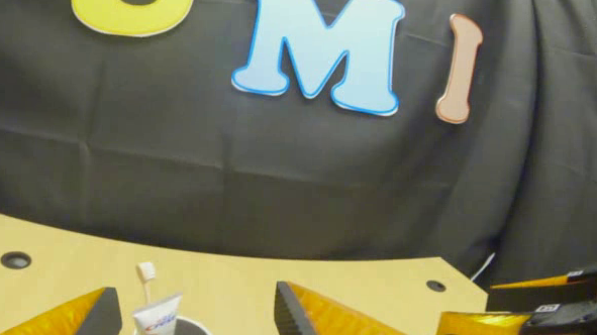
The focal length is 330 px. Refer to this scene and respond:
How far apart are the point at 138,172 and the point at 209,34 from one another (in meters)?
0.386

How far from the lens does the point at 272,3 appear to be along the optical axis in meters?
0.649

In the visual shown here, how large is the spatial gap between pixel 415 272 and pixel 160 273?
61.9 centimetres

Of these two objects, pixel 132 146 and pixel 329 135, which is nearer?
pixel 132 146

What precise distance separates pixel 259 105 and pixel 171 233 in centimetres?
40.3

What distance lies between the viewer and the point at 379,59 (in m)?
0.762

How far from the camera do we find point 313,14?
2.249 feet

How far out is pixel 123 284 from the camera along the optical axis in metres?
0.455

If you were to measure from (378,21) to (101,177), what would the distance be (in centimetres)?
80.4

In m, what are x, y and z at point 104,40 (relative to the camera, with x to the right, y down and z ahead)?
(-0.403, -0.318, 0.556)

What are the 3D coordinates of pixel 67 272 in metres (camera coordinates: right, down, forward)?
(-0.373, 0.217, 0.418)

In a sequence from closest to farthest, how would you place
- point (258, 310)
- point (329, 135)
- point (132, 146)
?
point (258, 310)
point (132, 146)
point (329, 135)

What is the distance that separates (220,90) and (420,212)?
0.684 meters

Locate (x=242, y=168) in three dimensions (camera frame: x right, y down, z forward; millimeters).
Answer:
(-126, 2, 728)

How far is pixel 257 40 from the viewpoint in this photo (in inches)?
26.14

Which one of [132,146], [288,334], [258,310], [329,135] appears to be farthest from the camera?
[329,135]

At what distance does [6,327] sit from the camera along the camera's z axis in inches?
9.59

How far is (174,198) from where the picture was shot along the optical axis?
697 mm

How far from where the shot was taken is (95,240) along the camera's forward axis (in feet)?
1.804

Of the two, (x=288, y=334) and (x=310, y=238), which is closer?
(x=288, y=334)

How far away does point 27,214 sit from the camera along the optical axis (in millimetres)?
589

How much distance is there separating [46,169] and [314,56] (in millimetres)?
704

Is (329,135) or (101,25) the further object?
(329,135)
